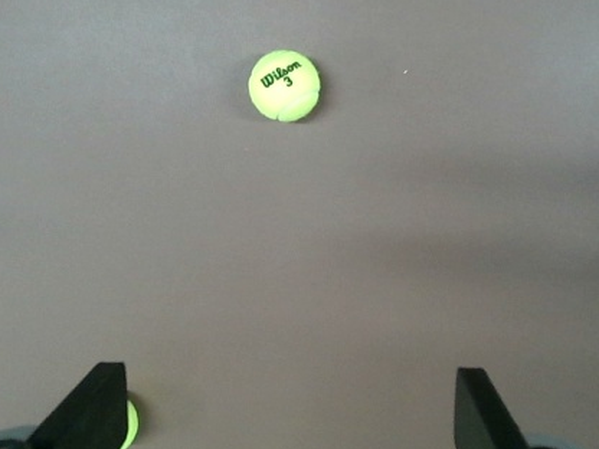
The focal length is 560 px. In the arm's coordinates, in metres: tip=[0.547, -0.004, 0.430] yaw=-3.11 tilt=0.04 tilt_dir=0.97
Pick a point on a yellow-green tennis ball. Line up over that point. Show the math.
Yellow-green tennis ball: at (285, 76)
Where the gripper would land: (328, 195)
Gap right in the picture ≈ -0.034 m
Gap up in the picture ≈ 0.121 m
Picture right, in the arm's axes = (cos(yaw), sin(yaw)) = (cos(-3.11), sin(-3.11)) = (-1.000, -0.032)
Picture up, in the arm's axes = (-sin(yaw), cos(yaw)) = (0.032, -1.000)
Move = gap right * picture right + gap up * picture up = -0.034 * (-1.000, -0.032) + 0.121 * (0.032, -1.000) = (0.038, -0.120) m
New position = tip + move = (0.547, -0.004) + (0.038, -0.120) = (0.585, -0.124) m
Length of the move = sqrt(0.038^2 + (-0.120)^2) = 0.126 m
Lined up before the move (within 0.02 m)? 0.126 >= 0.02, so no
